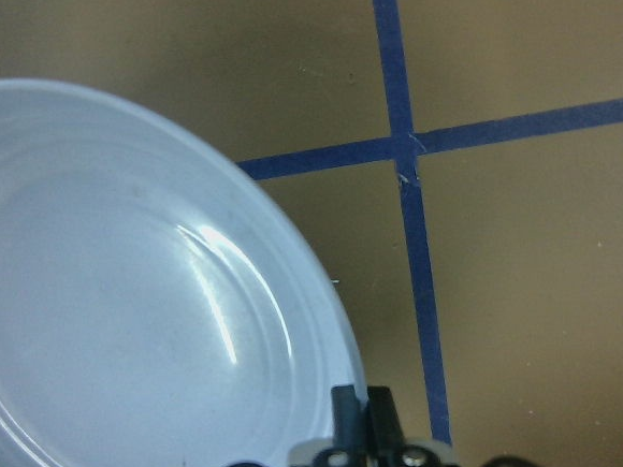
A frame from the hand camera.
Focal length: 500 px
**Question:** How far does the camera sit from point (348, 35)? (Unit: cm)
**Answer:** 21.4 cm

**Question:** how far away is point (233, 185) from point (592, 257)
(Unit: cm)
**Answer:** 16.4 cm

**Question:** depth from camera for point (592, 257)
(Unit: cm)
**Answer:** 22.3 cm

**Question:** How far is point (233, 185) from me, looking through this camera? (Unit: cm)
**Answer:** 17.4 cm

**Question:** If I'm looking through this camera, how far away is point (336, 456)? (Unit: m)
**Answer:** 0.113 m

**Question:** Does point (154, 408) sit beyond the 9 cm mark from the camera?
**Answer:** Yes

